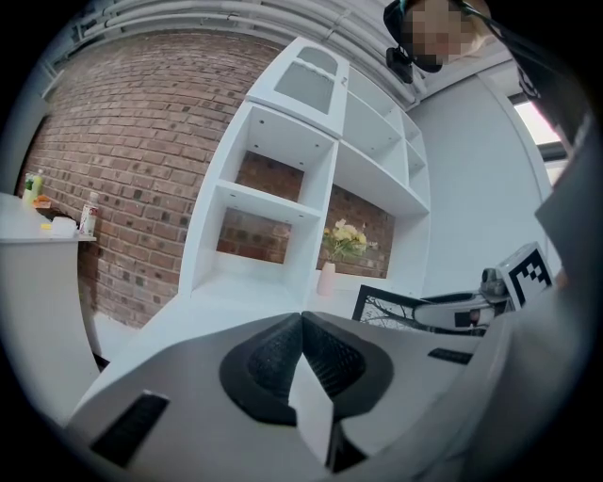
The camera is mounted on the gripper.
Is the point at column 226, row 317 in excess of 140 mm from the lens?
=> yes
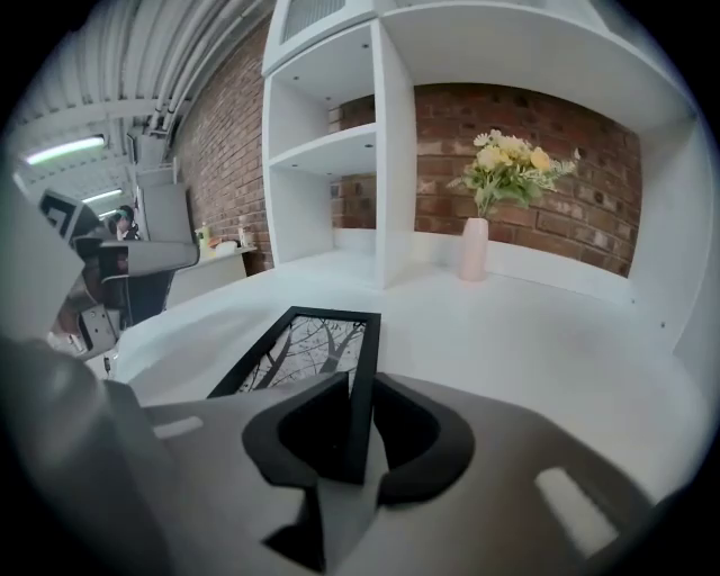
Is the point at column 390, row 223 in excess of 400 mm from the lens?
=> no
